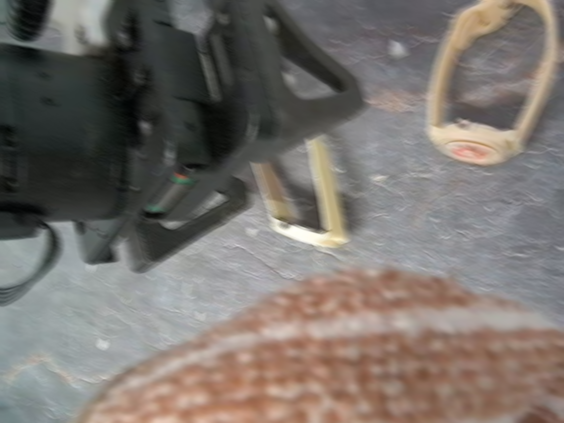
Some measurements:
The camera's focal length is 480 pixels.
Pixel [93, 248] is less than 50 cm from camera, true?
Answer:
yes
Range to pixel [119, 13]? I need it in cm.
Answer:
~18.1 cm
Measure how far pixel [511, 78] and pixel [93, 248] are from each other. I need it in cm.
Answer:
~20.9 cm
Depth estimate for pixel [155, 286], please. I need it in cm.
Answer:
~35.0 cm
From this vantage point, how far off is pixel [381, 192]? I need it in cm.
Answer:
~26.0 cm
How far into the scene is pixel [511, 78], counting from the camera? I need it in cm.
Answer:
~23.1 cm
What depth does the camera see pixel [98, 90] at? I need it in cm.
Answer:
~17.4 cm
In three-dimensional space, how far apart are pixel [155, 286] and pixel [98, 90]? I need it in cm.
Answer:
~20.0 cm
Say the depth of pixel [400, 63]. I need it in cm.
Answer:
~26.5 cm
